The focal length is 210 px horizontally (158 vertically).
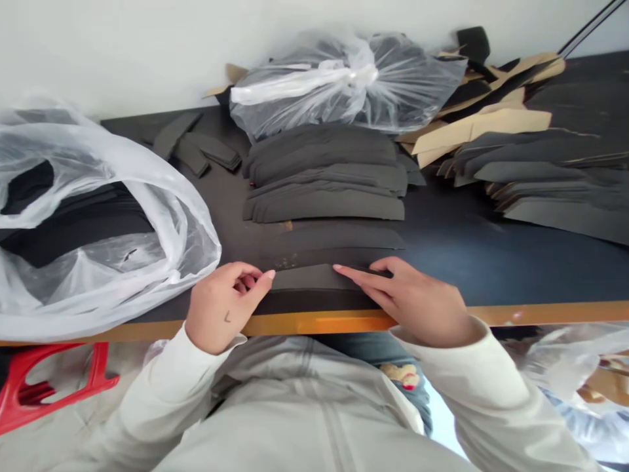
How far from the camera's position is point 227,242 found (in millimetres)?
299

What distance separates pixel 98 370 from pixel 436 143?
1.453 m

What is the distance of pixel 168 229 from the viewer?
0.253m

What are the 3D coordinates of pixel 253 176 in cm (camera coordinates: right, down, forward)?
(-9.4, -12.2, 31.1)

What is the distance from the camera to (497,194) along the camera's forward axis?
1.229 ft

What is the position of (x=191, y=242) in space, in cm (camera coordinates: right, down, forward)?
(-18.8, 1.4, 28.4)

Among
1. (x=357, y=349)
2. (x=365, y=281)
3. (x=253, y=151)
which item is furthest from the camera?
(x=357, y=349)

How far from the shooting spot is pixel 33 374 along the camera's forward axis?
675 mm

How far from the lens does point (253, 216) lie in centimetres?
30.9

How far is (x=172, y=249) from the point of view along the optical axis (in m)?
0.247

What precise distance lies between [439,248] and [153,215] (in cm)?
40.7

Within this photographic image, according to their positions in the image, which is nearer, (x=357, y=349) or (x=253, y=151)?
(x=253, y=151)

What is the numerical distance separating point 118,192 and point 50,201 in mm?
87

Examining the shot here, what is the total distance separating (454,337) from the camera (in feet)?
0.781

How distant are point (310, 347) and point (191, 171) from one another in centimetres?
46.1

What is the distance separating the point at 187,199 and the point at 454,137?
42.0cm

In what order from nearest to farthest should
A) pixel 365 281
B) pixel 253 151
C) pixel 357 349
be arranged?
pixel 365 281 → pixel 253 151 → pixel 357 349

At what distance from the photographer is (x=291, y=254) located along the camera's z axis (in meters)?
0.304

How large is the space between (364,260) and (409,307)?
9.3 centimetres

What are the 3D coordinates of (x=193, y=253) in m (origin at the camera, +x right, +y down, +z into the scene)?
(-0.177, 0.035, 0.275)

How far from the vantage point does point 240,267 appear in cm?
23.8
